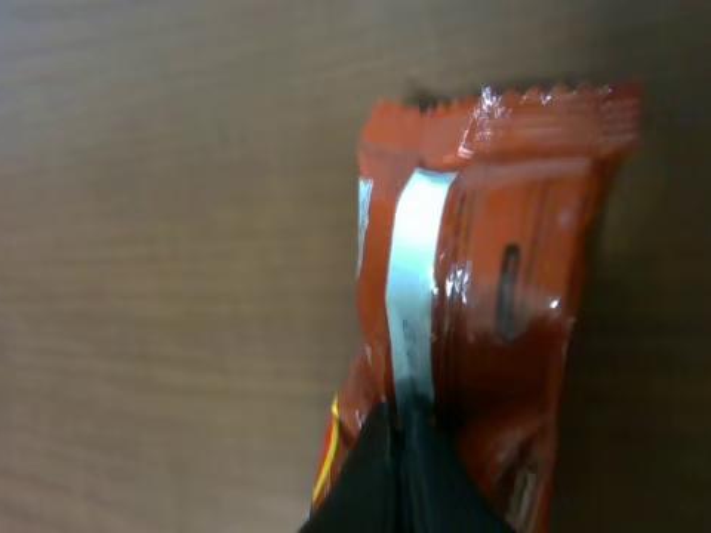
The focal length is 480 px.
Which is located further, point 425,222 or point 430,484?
point 425,222

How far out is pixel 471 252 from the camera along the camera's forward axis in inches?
3.49

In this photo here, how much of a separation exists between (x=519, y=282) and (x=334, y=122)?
0.066 meters

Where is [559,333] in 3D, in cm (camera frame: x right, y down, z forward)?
(3.8, 1.2, 8.6)

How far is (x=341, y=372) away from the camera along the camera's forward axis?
0.114 meters

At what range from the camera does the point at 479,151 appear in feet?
0.305

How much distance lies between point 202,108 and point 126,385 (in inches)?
3.23

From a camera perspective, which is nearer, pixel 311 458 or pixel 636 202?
pixel 636 202

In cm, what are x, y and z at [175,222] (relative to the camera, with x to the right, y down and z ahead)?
(-5.1, -1.2, 14.1)

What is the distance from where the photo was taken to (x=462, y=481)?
0.206 feet

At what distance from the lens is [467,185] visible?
3.59 inches

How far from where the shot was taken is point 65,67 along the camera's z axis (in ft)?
0.562

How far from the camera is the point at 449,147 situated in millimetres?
96

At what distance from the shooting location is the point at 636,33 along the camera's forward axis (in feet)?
0.319

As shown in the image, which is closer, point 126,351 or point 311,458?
point 311,458

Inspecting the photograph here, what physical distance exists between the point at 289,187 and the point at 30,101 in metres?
0.114

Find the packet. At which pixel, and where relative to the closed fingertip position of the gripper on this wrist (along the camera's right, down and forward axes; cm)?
[498,282], offset (1.9, -3.2, -0.8)

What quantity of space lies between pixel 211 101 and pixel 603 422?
13.1 cm
